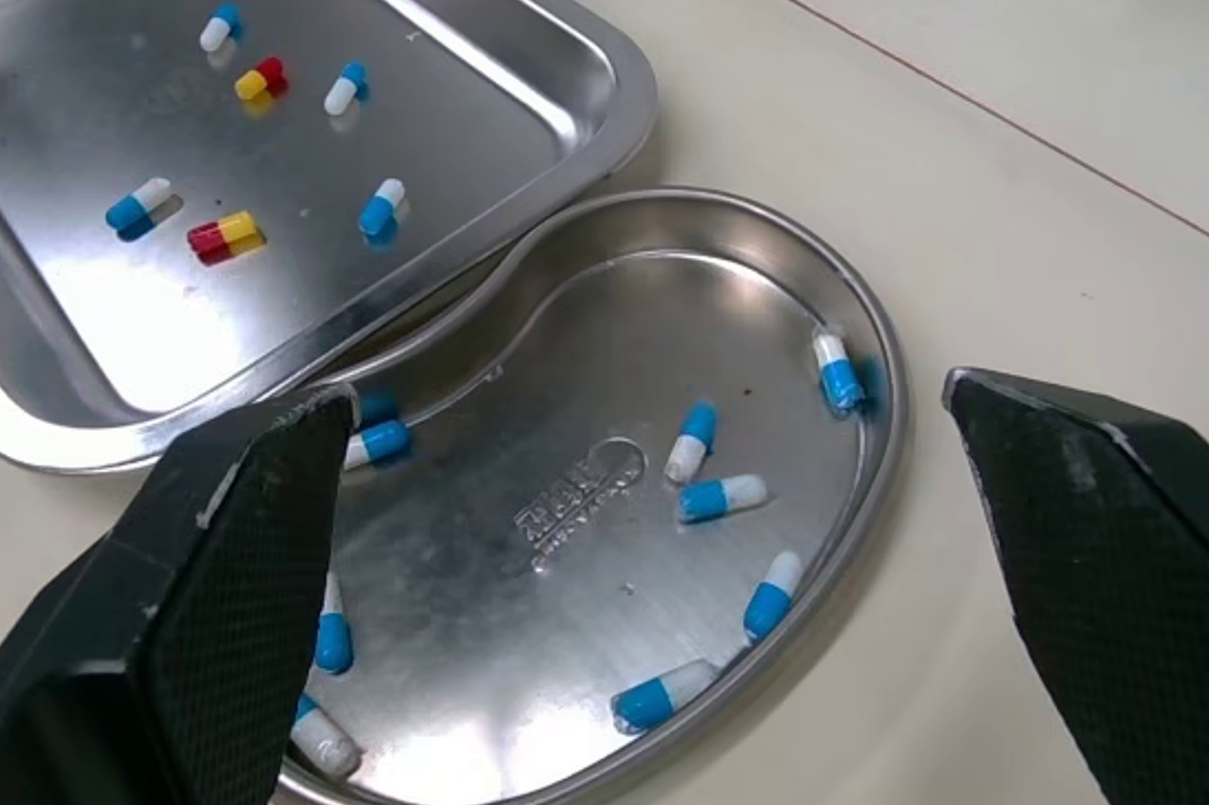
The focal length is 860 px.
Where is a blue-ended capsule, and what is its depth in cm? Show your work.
Location: (843, 391)
Endpoints: (818, 332), (851, 411)
Size in the image = √((851 − 818)² + (411 − 332)²) = 86 px
True size ≈ 2.2 cm
Distance = focal length × true size ÷ size in the image = 860 × 2.2 ÷ 86 = 22.0 cm
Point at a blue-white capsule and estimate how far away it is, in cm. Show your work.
Location: (771, 603)
Endpoints: (748, 641), (796, 557)
Size in the image = √((796 − 748)² + (641 − 557)²) = 97 px
True size ≈ 2.1 cm
Distance = focal length × true size ÷ size in the image = 860 × 2.1 ÷ 97 = 18.6 cm
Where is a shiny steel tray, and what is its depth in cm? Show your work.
Location: (515, 596)
Endpoints: (320, 698), (870, 296)
Size in the image = √((870 − 320)² + (698 − 296)²) = 681 px
True size ≈ 15.5 cm
Distance = focal length × true size ÷ size in the image = 860 × 15.5 ÷ 681 = 19.6 cm
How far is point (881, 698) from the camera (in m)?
0.17
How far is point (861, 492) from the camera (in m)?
0.19
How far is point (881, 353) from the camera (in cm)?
20.4
